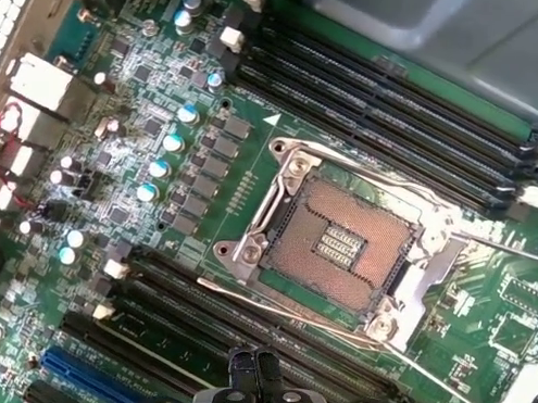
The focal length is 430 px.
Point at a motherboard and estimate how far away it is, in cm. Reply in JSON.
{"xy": [148, 173], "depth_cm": 20.8}
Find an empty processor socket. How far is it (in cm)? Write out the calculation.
Location: (338, 243)
Endpoints: (284, 217), (395, 274)
Size in pixels = sqrt((395 - 284)^2 + (274 - 217)^2) = 125 px
Real size ≈ 5.8 cm
Distance = focal length * real size / size in pixels = 430 * 5.8 / 125 = 20.0 cm
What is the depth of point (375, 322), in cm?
19.7
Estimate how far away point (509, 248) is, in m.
0.196
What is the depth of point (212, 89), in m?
0.203
